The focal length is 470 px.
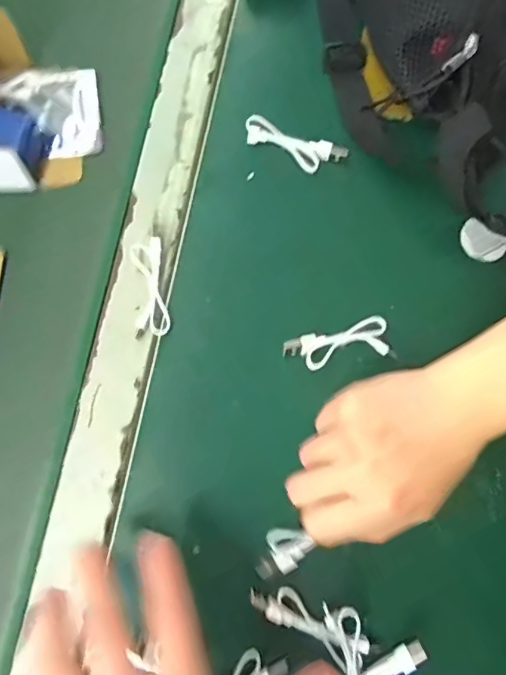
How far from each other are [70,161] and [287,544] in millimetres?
308

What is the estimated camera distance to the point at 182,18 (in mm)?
363

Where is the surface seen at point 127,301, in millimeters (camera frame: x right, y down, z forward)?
(-87, -25, 327)

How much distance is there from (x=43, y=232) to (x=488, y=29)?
35.0cm

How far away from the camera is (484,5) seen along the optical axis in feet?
1.048

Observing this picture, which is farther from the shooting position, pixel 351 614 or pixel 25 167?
pixel 25 167

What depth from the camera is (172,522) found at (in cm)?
30.3

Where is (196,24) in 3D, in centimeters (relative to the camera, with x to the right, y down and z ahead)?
(-4.4, -24.2, 36.2)

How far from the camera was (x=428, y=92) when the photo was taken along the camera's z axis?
0.323 metres

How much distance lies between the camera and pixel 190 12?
363 millimetres

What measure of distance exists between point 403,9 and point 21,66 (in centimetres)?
28.5

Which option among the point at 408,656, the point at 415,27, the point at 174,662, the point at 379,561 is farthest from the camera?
the point at 415,27

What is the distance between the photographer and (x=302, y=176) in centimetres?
34.9

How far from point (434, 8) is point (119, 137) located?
0.249 m

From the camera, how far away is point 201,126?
0.350m

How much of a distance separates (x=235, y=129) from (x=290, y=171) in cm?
5.1

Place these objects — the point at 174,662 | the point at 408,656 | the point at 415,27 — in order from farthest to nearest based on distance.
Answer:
the point at 415,27, the point at 408,656, the point at 174,662

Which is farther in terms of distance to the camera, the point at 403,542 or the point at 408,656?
the point at 403,542

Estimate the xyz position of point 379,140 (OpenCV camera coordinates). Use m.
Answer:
(0.091, -0.141, 0.335)

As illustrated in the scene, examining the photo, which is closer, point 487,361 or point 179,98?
point 487,361

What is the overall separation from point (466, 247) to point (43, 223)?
0.313m

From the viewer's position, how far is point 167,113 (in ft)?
1.138

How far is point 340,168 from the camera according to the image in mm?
349
